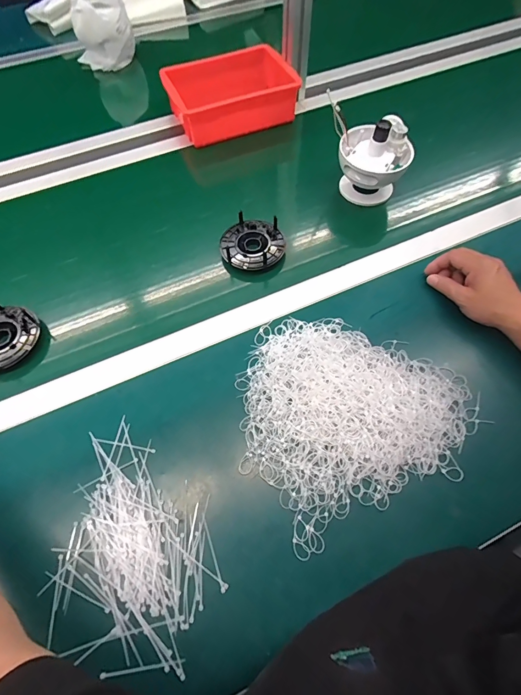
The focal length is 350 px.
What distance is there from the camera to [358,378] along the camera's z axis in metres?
0.425

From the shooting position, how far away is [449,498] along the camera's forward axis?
387 mm

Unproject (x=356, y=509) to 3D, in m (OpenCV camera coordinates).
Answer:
(0.106, 0.179, 0.383)

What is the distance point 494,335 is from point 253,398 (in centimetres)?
33.6

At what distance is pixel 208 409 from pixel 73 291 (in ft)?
0.964

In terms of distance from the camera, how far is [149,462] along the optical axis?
1.352ft

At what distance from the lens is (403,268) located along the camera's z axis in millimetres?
545

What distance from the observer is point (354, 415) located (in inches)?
16.06

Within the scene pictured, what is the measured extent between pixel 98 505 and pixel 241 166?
69.6cm

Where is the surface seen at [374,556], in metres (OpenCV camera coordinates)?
(0.120, 0.220, 0.364)

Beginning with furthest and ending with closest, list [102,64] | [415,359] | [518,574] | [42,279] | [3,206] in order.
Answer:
[102,64]
[3,206]
[42,279]
[415,359]
[518,574]

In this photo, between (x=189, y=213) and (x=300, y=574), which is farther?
(x=189, y=213)

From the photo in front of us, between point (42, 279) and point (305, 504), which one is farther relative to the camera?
point (42, 279)

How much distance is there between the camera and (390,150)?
56.0 cm

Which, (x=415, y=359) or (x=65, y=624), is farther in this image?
(x=415, y=359)

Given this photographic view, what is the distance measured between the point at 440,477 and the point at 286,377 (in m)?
0.210

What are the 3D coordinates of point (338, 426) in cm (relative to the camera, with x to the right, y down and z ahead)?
(9.1, 9.2, 40.4)

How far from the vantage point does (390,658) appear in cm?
24.0

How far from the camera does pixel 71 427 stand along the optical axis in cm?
43.7

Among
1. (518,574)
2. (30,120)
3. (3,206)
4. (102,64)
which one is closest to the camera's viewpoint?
(518,574)

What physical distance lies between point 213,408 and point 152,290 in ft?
0.722

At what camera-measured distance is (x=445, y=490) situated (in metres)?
0.390

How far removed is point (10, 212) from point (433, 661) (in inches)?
31.89
